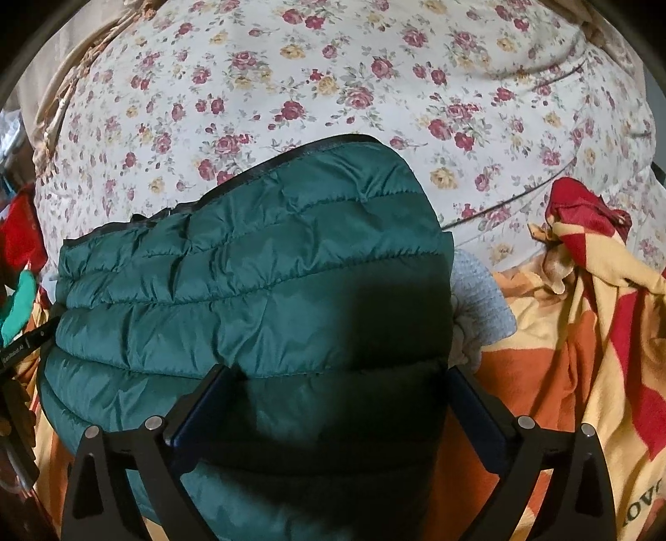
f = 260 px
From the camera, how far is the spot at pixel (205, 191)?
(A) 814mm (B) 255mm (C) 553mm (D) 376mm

B

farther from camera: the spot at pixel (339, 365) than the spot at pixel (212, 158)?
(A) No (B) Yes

A

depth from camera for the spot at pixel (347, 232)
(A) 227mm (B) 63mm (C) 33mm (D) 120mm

D

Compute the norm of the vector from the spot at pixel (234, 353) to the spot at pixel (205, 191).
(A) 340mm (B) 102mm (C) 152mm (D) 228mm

D

